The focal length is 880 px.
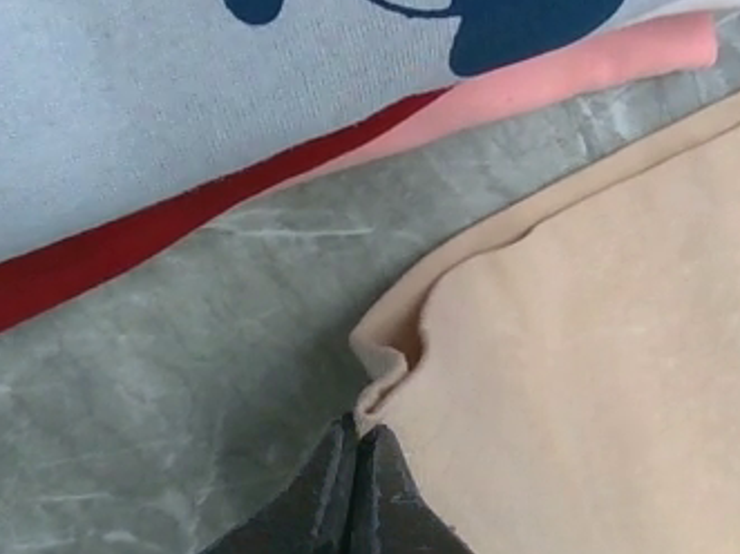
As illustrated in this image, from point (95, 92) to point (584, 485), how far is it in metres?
0.20

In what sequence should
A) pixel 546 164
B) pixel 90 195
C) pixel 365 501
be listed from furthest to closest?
pixel 546 164 → pixel 90 195 → pixel 365 501

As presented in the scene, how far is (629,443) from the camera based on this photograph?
27.4 cm

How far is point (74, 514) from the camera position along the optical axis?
221 millimetres

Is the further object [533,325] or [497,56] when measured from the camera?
[533,325]

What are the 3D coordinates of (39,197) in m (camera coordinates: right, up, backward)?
(-0.046, 0.011, -0.125)

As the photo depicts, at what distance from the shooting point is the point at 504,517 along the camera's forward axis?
0.26m

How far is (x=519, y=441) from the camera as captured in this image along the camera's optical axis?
258mm

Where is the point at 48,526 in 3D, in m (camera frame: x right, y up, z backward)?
(-0.081, -0.063, -0.219)

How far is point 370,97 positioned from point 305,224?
0.10 m

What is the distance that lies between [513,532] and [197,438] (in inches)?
3.95

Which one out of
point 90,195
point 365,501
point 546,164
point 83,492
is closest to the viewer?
point 365,501

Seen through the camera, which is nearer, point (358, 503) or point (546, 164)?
point (358, 503)

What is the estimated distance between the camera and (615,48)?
0.23 metres

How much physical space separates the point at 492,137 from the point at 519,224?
26 millimetres

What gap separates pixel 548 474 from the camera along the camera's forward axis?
0.864 feet

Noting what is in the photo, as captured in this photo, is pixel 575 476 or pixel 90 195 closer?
pixel 90 195

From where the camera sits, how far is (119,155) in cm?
12.4

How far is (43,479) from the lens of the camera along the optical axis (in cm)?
21.7

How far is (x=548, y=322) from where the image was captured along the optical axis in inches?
10.14

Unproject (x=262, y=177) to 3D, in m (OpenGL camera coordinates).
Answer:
(-0.022, 0.020, -0.183)

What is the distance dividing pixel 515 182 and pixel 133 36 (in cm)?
14.8

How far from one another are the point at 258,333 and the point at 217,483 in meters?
0.04
